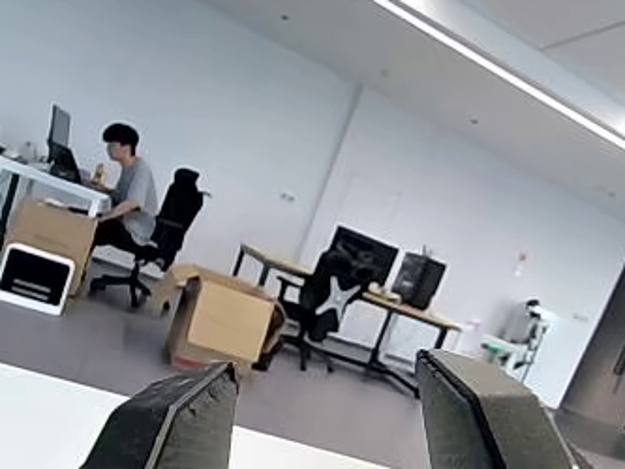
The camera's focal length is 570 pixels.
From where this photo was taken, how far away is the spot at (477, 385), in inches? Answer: 3
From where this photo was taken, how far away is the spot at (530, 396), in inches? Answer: 3
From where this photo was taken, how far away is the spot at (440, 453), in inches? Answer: 3
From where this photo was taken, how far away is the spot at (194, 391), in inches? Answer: 3
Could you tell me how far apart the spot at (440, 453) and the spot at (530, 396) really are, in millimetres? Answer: 16
